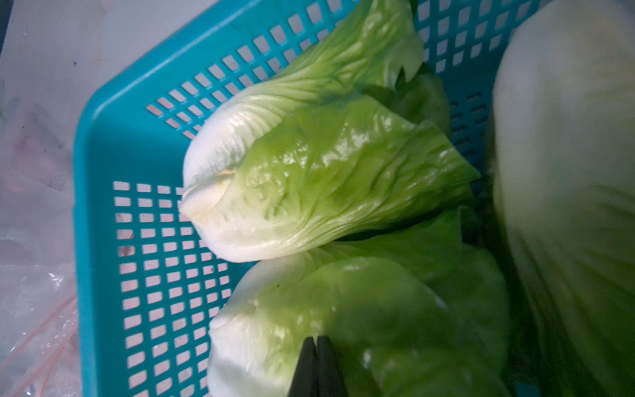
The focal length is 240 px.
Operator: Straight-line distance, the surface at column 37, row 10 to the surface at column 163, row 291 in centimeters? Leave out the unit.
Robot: 62.2
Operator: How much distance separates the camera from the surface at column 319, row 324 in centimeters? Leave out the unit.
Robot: 8.8
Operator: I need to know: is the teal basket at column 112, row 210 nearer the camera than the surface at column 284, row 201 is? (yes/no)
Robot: no
